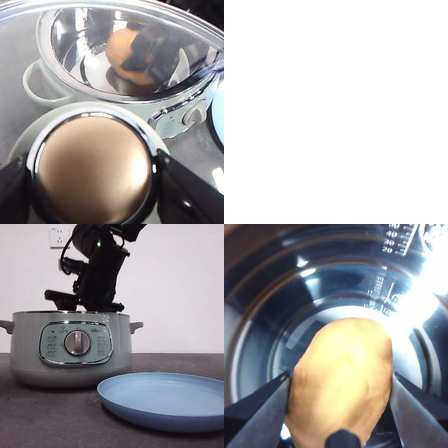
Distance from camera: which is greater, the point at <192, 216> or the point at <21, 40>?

point at <21, 40>

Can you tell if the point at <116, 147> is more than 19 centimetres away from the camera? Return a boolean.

false

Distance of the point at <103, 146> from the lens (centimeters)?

11.2

